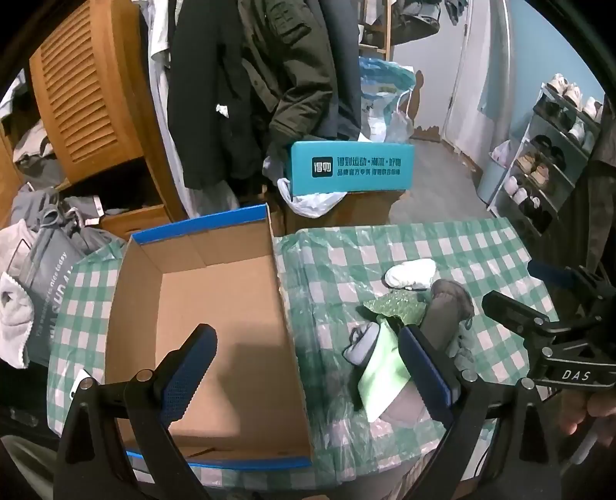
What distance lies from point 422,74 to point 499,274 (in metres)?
1.560

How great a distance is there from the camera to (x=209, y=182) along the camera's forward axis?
0.549 m

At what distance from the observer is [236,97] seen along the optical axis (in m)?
0.450

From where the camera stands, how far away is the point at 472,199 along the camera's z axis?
1.147 metres

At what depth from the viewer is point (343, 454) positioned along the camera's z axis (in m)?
0.211

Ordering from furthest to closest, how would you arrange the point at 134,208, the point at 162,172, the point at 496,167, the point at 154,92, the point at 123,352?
the point at 496,167 → the point at 134,208 → the point at 162,172 → the point at 154,92 → the point at 123,352

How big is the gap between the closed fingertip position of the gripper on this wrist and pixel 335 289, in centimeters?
23.5

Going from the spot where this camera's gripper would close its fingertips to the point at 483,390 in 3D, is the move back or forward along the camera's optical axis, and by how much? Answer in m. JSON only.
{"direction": "back", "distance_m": 0.075}

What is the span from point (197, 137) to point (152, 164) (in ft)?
0.831

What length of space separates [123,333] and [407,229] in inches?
20.17

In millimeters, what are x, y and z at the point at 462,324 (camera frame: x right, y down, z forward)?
(261, 109, 322)

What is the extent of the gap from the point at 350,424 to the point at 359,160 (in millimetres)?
552

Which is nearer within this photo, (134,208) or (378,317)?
(378,317)

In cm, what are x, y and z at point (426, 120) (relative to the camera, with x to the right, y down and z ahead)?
(93.9, -109.1, 144.9)

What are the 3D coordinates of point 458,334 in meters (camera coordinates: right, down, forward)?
(0.236, 0.117, 0.297)

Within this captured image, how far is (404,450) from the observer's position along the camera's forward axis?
208 millimetres

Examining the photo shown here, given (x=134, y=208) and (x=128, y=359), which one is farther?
(x=134, y=208)

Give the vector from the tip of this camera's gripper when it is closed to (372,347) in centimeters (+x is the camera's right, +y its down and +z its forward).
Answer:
(8.0, 7.3, 13.3)

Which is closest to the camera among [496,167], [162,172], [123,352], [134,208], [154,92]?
[123,352]

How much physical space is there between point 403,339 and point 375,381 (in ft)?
0.516

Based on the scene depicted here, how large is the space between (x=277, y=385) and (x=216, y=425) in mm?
105

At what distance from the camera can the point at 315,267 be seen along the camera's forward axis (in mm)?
374

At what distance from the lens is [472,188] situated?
1.215 meters

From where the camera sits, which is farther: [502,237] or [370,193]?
[370,193]

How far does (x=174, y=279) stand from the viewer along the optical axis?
0.371m

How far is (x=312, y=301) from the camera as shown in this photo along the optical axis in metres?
0.335

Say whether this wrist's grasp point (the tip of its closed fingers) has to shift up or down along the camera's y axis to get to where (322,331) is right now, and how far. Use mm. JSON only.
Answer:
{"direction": "down", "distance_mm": 64}
